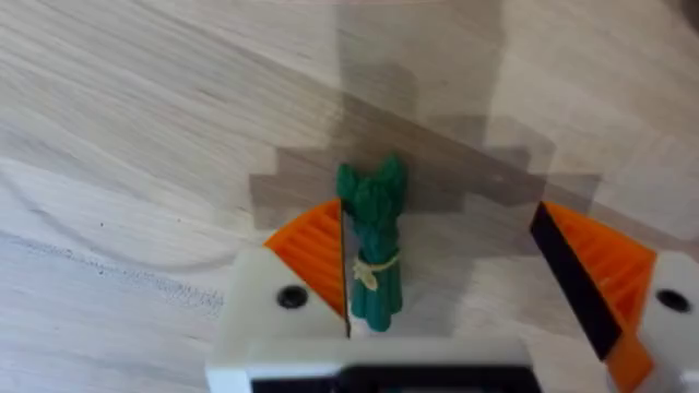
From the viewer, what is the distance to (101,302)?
23.5 centimetres

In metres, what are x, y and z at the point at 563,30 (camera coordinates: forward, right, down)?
(0.171, 0.093, -0.073)

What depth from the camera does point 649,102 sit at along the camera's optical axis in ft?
0.62

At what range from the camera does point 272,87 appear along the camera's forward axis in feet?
0.58

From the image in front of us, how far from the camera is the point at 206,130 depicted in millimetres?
186

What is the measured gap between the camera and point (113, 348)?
25.4 centimetres

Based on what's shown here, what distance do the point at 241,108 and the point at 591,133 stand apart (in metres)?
0.17

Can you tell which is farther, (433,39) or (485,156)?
(485,156)

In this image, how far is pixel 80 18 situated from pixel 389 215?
156 millimetres

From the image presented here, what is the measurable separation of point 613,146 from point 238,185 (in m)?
0.19

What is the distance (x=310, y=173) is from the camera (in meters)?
0.20

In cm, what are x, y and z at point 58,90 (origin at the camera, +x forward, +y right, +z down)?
(17.4, -12.6, -4.8)

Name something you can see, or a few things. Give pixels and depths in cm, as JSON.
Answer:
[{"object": "vegetable", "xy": [376, 250], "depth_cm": 20.4}]

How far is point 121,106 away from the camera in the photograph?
0.18 meters

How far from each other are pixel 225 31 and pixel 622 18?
6.62 inches

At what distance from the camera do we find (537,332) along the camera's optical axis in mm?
263

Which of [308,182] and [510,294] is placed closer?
[308,182]

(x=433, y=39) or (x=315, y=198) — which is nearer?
(x=433, y=39)
